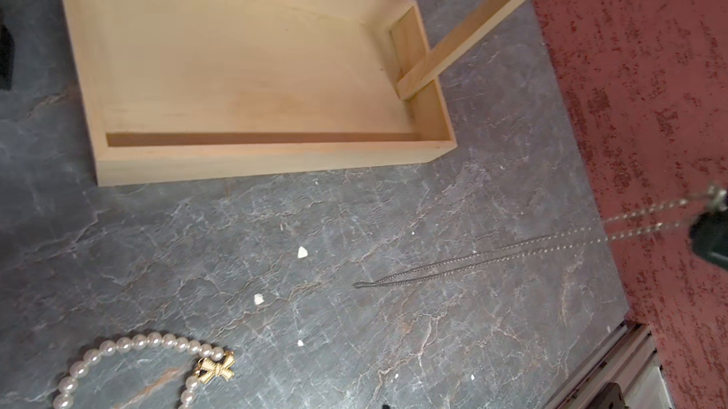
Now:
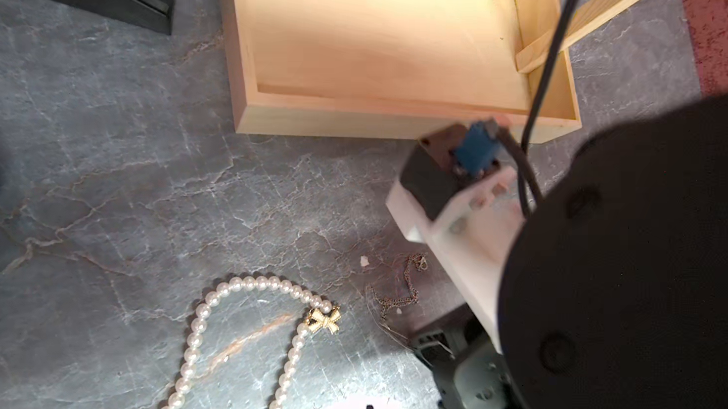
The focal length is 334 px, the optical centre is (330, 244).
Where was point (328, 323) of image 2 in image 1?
[220, 370]
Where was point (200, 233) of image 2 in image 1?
[60, 300]
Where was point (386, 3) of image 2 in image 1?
[262, 43]
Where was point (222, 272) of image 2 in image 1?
[90, 338]
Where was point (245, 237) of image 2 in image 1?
[117, 295]
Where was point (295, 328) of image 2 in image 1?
[183, 383]
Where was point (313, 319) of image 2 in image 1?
[203, 370]
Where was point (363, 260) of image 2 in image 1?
[257, 298]
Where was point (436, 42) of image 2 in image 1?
[317, 77]
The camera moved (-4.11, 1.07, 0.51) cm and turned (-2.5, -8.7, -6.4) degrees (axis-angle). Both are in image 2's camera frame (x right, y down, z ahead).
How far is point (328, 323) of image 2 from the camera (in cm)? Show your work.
Match in image 1: (220, 370)
Lens distortion: small, but non-square pixels can throw off triangulation
Depth by eye ≈ 21.2 cm
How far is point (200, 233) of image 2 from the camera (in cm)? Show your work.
Match in image 1: (60, 300)
Lens distortion: small
Corrected for the turn = (60, 300) rotated by (2.5, 8.7, 6.4) degrees = (133, 256)
Parallax in x = 133 - 200 = -67 px
Pixels from centre = 133 - 330 = -197 px
Depth = (focal length * move right - pixels from centre * move ahead) / parallax = (334 * (-4.11) - (-197) * 0.51) / (-67) = (-1372.74 - (-100.47)) / (-67) = -1272.27 / (-67) = 19.0 cm
